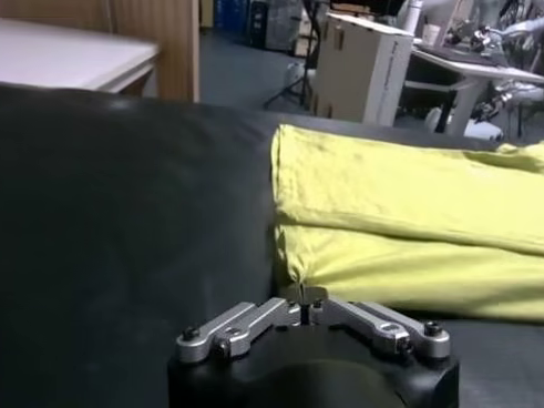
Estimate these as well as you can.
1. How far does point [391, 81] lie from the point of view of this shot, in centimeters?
approx. 113.5 centimeters
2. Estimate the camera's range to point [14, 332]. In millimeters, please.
approx. 198 millimeters
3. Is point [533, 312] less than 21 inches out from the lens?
yes
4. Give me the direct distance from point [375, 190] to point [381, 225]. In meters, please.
approx. 0.075 meters
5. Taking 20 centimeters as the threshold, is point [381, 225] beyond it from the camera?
yes
